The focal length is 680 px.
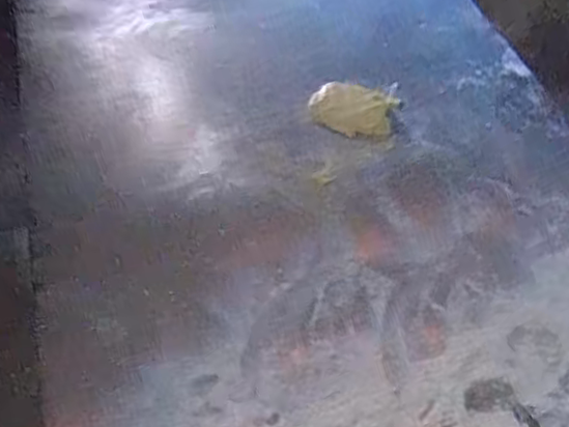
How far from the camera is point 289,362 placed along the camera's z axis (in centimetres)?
61.8

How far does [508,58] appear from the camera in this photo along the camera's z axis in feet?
3.042

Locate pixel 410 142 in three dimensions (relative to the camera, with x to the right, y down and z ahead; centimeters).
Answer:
(15.2, -8.4, 81.2)

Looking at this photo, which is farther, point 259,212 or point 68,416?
point 259,212

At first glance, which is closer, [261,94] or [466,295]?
[466,295]

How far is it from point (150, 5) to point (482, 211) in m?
0.604

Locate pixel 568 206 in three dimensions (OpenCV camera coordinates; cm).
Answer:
(31.6, -0.9, 72.6)

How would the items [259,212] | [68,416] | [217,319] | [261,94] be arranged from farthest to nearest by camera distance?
[261,94]
[259,212]
[217,319]
[68,416]

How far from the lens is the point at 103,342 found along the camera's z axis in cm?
65.4

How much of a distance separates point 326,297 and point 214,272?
126 mm

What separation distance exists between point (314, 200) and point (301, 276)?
0.354 ft

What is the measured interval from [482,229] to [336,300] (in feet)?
0.599

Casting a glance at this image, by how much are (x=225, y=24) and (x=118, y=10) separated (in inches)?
7.00

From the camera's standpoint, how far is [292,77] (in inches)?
37.38

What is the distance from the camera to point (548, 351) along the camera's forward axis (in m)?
0.602

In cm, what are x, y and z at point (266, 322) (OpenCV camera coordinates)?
(-1.6, 10.4, 64.9)

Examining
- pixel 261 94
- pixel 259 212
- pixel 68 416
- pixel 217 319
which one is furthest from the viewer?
pixel 261 94

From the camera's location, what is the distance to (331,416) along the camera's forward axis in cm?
57.3

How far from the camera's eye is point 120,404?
0.608 meters

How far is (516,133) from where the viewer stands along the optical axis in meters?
0.815

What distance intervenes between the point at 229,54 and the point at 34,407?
22.19 inches

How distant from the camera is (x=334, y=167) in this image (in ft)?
2.590

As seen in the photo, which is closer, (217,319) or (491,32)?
(217,319)
